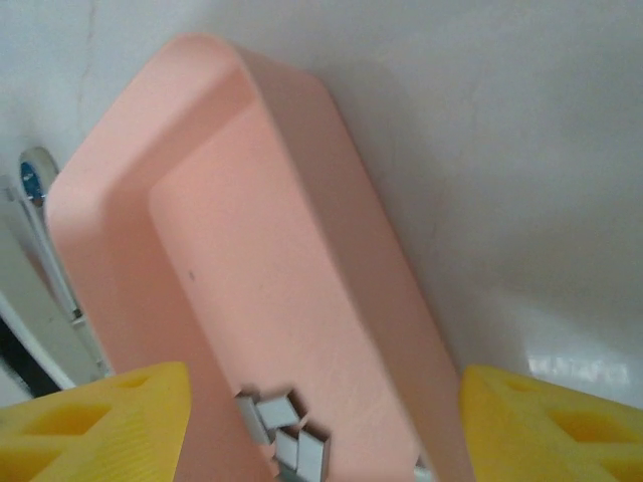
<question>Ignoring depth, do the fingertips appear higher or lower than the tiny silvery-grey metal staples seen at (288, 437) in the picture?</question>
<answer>higher</answer>
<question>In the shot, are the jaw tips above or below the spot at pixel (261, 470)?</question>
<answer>above</answer>
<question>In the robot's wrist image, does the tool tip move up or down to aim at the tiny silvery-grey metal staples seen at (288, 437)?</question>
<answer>down</answer>
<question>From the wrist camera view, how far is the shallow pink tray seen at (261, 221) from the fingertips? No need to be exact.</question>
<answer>78 mm</answer>
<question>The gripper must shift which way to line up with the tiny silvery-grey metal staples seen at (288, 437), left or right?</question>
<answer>left</answer>
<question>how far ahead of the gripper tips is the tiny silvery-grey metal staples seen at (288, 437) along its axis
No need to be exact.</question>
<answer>54 mm</answer>
